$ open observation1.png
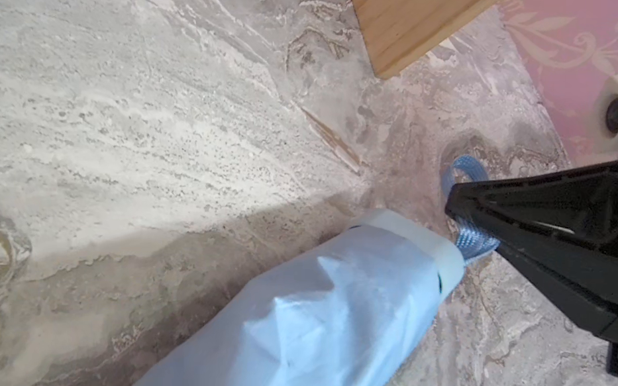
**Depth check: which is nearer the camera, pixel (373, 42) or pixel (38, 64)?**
pixel (38, 64)

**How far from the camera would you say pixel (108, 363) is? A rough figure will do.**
0.15 metres

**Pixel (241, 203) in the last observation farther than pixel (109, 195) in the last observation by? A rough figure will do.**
0.05 metres

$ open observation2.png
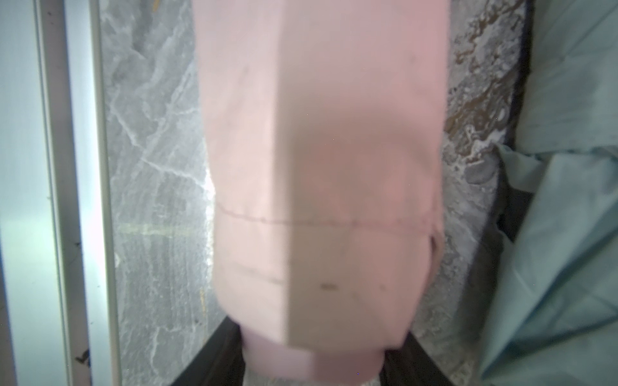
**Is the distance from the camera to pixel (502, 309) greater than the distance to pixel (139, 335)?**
nope

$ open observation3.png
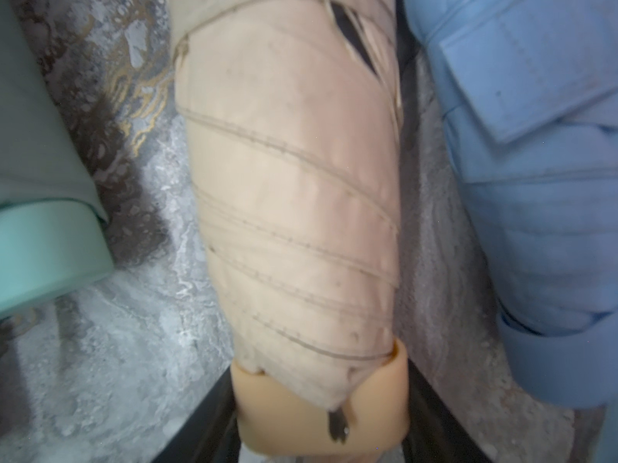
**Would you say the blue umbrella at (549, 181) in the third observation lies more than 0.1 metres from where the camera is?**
nope

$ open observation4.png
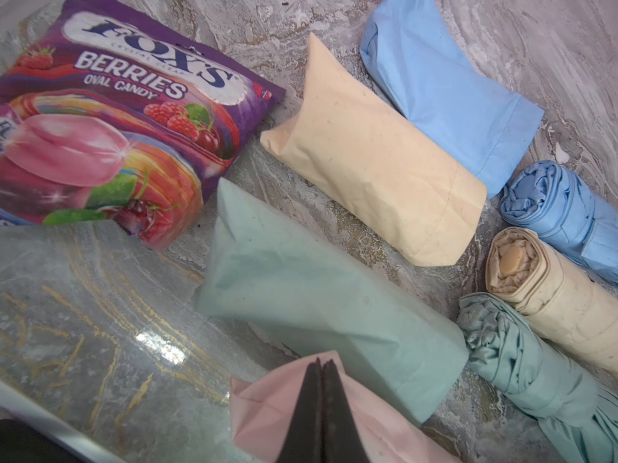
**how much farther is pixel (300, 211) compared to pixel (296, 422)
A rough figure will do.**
0.12 metres

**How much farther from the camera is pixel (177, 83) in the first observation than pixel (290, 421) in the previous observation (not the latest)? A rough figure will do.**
0.14 metres

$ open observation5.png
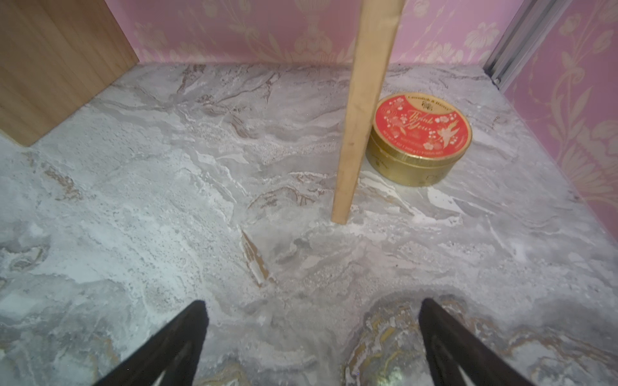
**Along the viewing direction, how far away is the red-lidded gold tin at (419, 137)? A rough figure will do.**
0.21 metres

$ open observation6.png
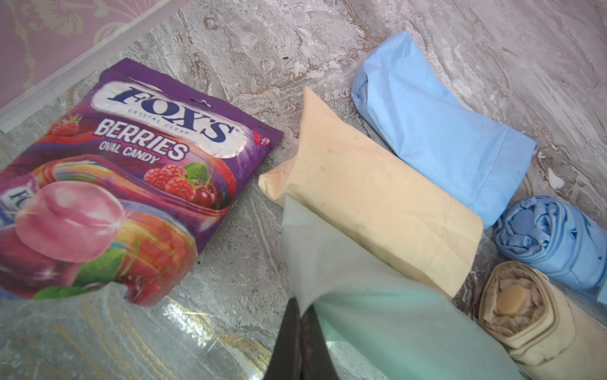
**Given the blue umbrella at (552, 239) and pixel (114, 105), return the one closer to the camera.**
pixel (114, 105)

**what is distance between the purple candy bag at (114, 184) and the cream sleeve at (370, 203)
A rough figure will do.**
0.14 metres

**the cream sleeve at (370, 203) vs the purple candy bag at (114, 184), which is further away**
the cream sleeve

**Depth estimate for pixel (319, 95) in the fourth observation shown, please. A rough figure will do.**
0.16 metres

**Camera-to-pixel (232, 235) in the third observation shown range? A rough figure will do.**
0.06 metres

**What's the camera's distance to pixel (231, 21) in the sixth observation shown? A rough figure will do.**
0.20 metres

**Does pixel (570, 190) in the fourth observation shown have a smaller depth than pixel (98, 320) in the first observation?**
nope

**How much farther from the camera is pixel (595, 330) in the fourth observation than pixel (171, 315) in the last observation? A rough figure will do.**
0.04 metres

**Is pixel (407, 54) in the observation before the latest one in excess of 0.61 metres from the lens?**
nope

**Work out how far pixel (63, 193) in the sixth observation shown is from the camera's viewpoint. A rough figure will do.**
0.10 metres

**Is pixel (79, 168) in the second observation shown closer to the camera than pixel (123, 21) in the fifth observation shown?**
yep

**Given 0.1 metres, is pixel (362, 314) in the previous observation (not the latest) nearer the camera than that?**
nope

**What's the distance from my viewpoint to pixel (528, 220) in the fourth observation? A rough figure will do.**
0.20 metres

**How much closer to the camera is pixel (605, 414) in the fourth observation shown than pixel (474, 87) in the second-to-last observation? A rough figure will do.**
0.15 metres

